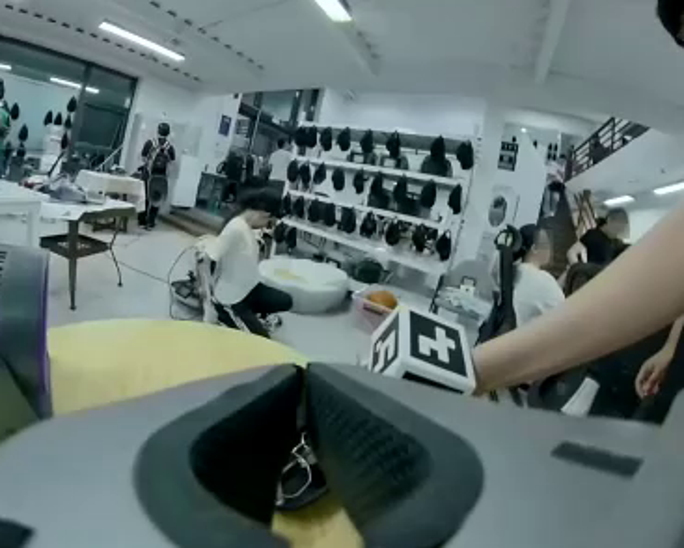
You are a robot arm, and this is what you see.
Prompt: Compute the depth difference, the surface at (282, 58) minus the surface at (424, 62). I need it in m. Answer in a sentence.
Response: How much farther the surface at (282, 58) is than the surface at (424, 62) from the camera: 0.43 metres.

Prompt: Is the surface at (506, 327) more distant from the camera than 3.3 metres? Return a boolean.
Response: false

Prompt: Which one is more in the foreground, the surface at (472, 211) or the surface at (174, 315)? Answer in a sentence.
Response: Of the surface at (472, 211) and the surface at (174, 315), nearest the camera position is the surface at (174, 315).

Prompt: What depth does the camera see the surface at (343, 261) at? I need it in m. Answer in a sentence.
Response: In camera coordinates, the surface at (343, 261) has a depth of 3.36 metres.

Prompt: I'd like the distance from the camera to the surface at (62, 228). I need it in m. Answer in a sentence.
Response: The scene depth at the surface at (62, 228) is 2.07 metres.

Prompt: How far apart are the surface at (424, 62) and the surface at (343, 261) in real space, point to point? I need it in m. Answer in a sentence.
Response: Measured in 3D, the distance from the surface at (424, 62) to the surface at (343, 261) is 2.55 metres.

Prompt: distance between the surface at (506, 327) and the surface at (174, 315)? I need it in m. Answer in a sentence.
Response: The distance of the surface at (506, 327) from the surface at (174, 315) is about 2.10 metres.

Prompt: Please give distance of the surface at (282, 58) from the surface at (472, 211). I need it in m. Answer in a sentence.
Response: A straight line from the surface at (282, 58) to the surface at (472, 211) would be 3.18 metres long.

